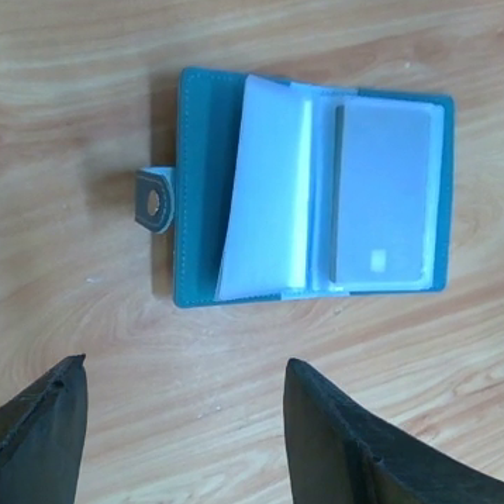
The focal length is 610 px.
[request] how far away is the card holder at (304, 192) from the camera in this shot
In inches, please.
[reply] roughly 11.4 inches
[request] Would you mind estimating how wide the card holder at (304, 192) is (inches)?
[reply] roughly 3.9 inches
